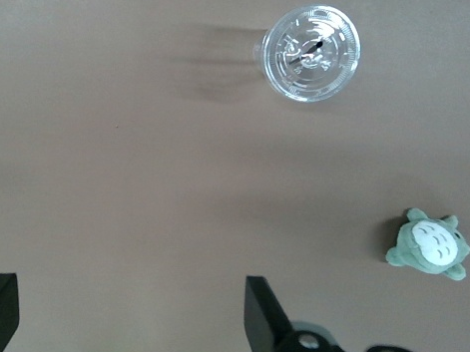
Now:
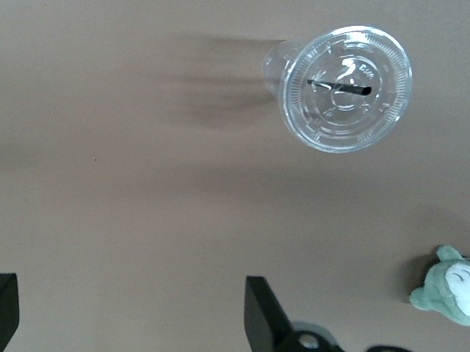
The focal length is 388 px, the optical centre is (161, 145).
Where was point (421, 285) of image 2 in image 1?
[395, 244]
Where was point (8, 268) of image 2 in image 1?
[40, 222]
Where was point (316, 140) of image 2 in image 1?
[291, 92]
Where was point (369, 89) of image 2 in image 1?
[321, 43]
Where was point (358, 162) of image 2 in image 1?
[335, 132]
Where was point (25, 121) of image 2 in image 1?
[62, 93]
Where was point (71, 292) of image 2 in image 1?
[92, 245]
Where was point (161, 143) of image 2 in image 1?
[171, 113]
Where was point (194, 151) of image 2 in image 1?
[198, 120]
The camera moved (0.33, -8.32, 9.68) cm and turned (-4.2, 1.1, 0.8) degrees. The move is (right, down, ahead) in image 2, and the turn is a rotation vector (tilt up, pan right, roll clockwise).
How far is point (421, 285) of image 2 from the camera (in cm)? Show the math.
Same point in image 1: (395, 244)
Lens distortion: small
Without the rotation = (395, 244) rotated by (4.2, -1.1, -0.8) degrees = (383, 210)
Disparity in y = 210 - 285 = -75 px
Pixels from centre = 210 - 145 = 65 px
Depth = (focal length × move down - pixels from centre × move ahead) / disparity = (388 × (-8.32) - 65 × 9.68) / (-75) = (-3228.16 - 629.2) / (-75) = -3857.36 / (-75) = 51.4 cm
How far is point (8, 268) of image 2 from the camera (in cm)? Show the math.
Same point in image 1: (40, 222)
Lens distortion: small
Without the rotation = (40, 222) rotated by (4.2, -1.1, -0.8) degrees = (34, 195)
Disparity in y = 195 - 268 = -73 px
Pixels from centre = 195 - 145 = 50 px
Depth = (focal length × move down - pixels from centre × move ahead) / disparity = (388 × (-8.32) - 50 × 9.68) / (-73) = (-3228.16 - 484) / (-73) = -3712.16 / (-73) = 50.9 cm
